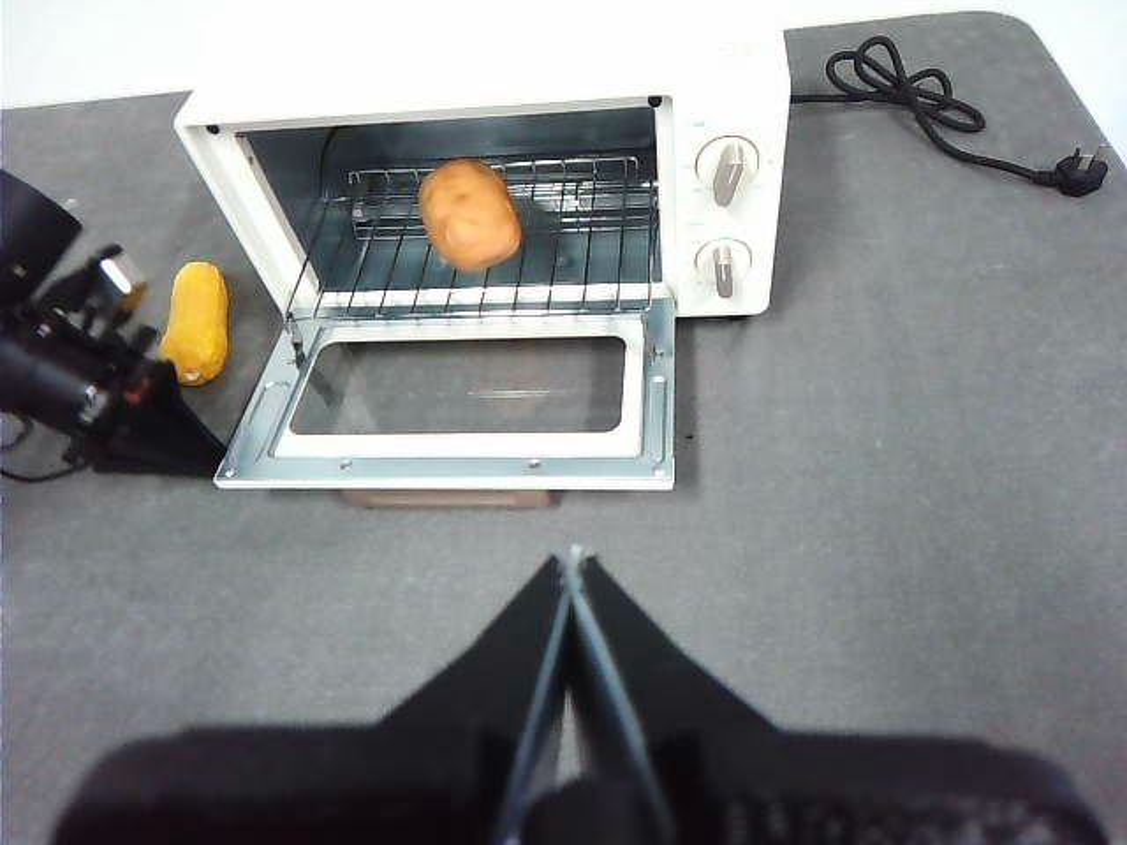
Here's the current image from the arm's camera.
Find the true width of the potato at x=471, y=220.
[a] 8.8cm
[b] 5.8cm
[b] 5.8cm
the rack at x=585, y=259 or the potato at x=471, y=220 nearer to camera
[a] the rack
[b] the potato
[b] the potato
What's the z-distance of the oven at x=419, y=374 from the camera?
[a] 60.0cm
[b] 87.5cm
[a] 60.0cm
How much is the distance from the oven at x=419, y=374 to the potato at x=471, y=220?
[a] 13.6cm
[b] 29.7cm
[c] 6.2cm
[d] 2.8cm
[a] 13.6cm
